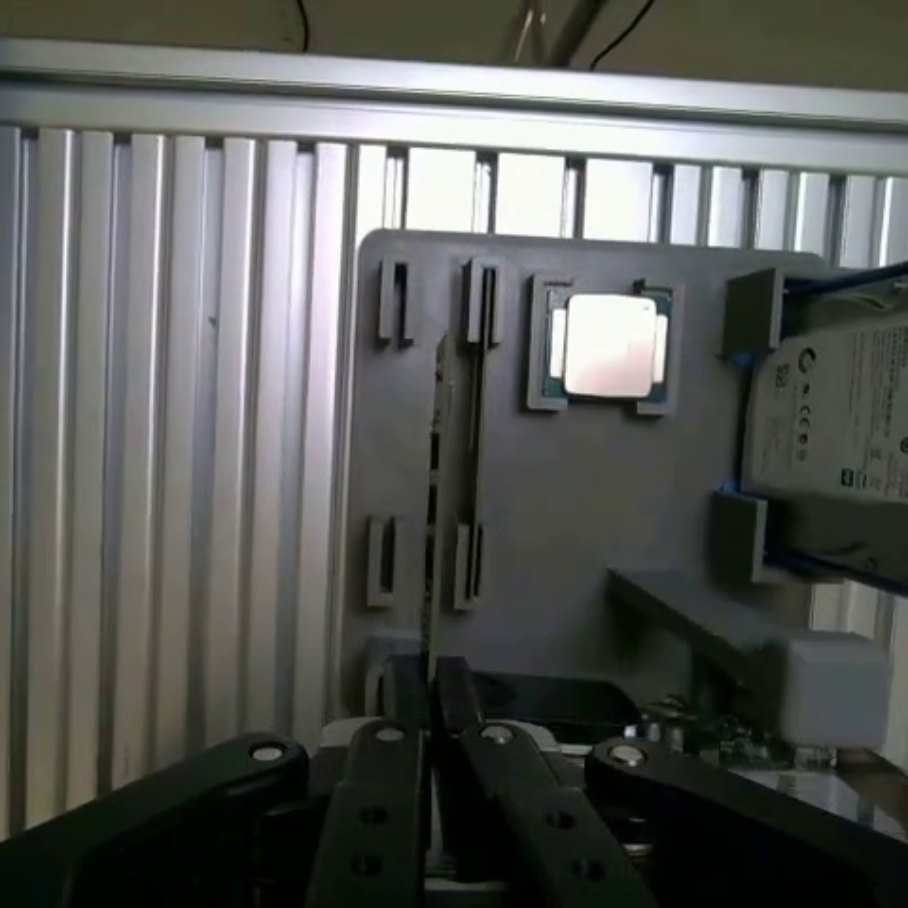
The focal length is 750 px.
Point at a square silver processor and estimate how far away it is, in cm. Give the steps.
Pixel: (611, 335)
Edge pixels: (552, 343), (665, 349)
Span in the image = sqrt((665 - 552)^2 + (349 - 343)^2) = 113 px
True span: about 4.9 cm
Depth = focal length * true span / span in the image = 750 * 4.9 / 113 = 32.5 cm
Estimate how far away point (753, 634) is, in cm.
21.4
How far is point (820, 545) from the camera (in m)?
0.271
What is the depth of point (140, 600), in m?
0.333
